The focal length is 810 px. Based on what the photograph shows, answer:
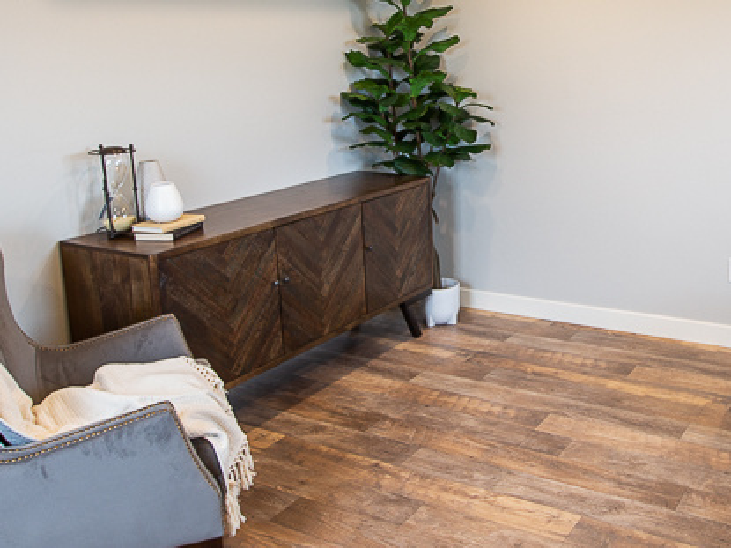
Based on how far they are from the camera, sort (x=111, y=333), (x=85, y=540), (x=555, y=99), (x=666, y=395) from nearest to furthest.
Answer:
(x=85, y=540)
(x=111, y=333)
(x=666, y=395)
(x=555, y=99)

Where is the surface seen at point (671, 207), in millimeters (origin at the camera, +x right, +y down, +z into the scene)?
(1450, -313, 3602)

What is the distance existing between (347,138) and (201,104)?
943mm

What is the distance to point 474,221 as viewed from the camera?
14.1 ft

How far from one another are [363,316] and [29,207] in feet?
4.57

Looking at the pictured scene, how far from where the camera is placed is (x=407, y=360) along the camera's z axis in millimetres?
3782

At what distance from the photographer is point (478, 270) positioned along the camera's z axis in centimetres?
437

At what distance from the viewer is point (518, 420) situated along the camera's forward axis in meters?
3.09

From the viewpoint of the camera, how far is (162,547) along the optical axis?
6.98ft

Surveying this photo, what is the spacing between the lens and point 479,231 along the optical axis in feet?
14.1

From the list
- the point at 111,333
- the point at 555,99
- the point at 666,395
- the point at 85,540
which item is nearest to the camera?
the point at 85,540

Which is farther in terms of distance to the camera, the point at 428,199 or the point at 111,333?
the point at 428,199

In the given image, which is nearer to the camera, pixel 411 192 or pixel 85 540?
pixel 85 540

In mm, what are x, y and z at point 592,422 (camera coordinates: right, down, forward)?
(876, 560, 3020)

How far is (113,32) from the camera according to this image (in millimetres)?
3085

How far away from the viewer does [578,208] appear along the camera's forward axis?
3.91 m

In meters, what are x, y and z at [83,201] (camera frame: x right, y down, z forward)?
(-0.97, -0.27, 3.11)

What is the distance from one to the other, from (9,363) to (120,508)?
2.36 ft

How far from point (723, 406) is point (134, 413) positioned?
2200 millimetres

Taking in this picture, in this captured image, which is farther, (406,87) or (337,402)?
(406,87)

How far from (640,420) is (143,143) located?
2.17m

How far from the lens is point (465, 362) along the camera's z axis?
12.1 feet

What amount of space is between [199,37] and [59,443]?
1.94 meters
